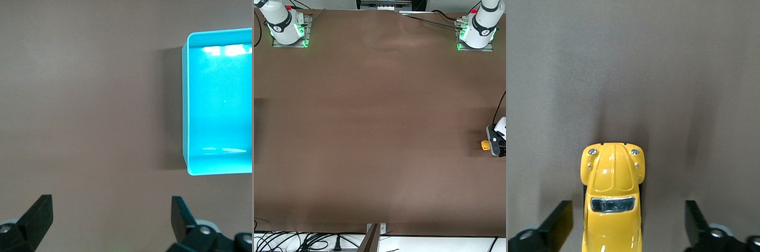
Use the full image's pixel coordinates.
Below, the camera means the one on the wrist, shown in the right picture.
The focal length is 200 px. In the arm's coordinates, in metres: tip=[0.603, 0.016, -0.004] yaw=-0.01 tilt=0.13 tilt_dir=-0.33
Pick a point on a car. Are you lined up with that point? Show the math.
Car: pixel (611, 199)
Where the gripper would land: (629, 205)
Error right in the image ≈ -0.012 m
Error up in the image ≈ 0.022 m
Image right, in the arm's axes = (cos(yaw), sin(yaw)) = (cos(-0.01), sin(-0.01)) = (1.000, -0.010)
Image up, in the arm's axes = (-sin(yaw), cos(yaw)) = (0.010, 1.000)
Move = error right × image right + error up × image up = -0.012 × (1.000, -0.010) + 0.022 × (0.010, 1.000) = (-0.012, 0.022) m
New position = tip + move = (0.603, 0.016) + (-0.012, 0.022) = (0.591, 0.038) m
Length of the move = √((-0.012)² + 0.022²) = 0.025 m
Lined up (within 0.02 m)? 0.025 ≥ 0.02, so no
